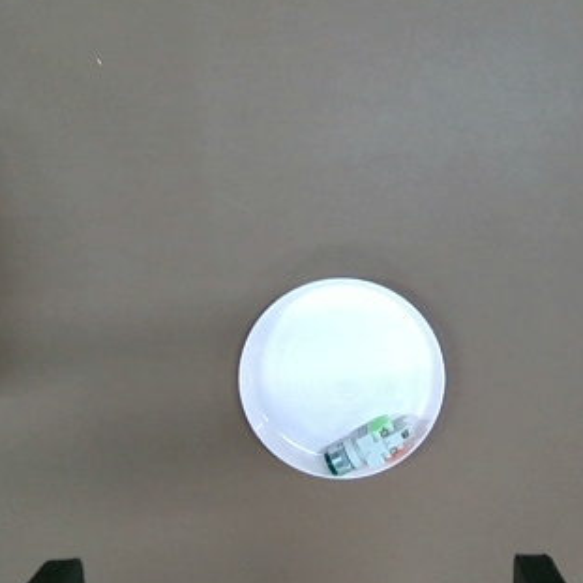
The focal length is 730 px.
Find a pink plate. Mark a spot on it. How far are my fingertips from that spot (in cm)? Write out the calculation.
Where the fingertips would meet: at (299, 570), depth ≈ 16.4 cm
Pink plate: at (343, 360), depth ≈ 66.1 cm
Ahead = object depth − fingertip depth = 66.1 − 16.4 = 49.7 cm
Right of the fingertips ≈ 0.8 cm
Down from the fingertips ≈ -1.1 cm
Straight-line distance = √(ahead² + right² + down²) = √(49.7² + 0.8² + (-1.1)²) = 49.7 cm
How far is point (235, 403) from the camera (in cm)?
67.1
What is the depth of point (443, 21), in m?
0.62
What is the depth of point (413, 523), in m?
0.69
